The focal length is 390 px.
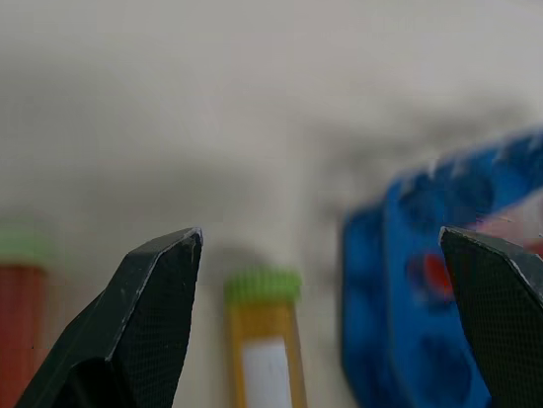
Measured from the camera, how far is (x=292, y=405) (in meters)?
0.15

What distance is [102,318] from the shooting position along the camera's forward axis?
2.46 inches

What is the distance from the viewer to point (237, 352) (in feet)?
0.51

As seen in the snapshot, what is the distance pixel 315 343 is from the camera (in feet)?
0.59

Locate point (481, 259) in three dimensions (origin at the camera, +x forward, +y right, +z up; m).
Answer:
(0.081, 0.045, -0.012)

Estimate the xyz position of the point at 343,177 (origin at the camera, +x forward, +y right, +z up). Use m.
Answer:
(0.222, 0.041, 0.015)

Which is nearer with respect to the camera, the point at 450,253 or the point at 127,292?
the point at 127,292

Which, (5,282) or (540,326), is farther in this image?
(5,282)

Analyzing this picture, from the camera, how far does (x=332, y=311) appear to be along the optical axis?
0.19 metres

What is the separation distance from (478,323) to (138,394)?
0.07 meters

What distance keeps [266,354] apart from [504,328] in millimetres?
100

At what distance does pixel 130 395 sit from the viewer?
0.06 metres

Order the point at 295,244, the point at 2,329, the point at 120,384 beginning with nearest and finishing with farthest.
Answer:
1. the point at 120,384
2. the point at 2,329
3. the point at 295,244

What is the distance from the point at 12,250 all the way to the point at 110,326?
11.2 centimetres

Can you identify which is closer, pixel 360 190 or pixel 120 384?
pixel 120 384

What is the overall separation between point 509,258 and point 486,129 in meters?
0.24

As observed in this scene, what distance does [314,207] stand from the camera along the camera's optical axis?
8.24 inches

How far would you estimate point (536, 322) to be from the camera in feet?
0.21

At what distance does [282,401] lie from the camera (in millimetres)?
148

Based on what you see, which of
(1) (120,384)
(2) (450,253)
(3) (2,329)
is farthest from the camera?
(3) (2,329)

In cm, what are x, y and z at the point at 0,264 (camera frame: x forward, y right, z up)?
(14.1, -9.7, -2.2)
